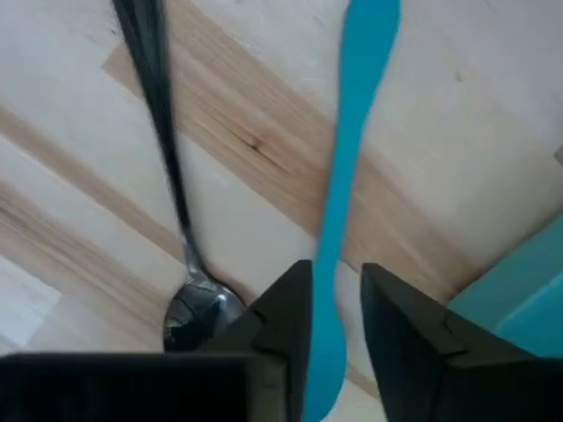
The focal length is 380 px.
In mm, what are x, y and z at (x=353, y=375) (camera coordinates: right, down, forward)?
(35, 79, 180)

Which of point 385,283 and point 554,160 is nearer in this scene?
point 385,283

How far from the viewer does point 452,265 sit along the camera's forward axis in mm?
163

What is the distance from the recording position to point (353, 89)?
140mm

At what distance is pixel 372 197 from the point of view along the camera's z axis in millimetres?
154

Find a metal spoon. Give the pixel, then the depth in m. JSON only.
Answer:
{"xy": [168, 165], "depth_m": 0.148}

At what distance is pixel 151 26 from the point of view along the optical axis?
13.4 centimetres

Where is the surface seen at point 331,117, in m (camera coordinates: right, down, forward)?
(0.019, -0.035, 0.144)

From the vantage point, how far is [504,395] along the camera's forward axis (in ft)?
0.138

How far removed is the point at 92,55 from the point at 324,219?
0.339ft

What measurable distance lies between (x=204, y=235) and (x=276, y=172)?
3.9cm

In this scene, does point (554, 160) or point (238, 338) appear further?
point (554, 160)

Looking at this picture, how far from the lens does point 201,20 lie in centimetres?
13.4

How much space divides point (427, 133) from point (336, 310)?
3.28 inches

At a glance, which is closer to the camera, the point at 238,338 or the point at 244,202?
the point at 238,338

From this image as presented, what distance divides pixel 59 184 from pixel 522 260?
0.185 meters

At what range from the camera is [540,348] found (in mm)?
172

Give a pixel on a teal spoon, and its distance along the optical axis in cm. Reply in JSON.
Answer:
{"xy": [340, 176], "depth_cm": 15.0}

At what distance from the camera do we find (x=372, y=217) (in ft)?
0.513
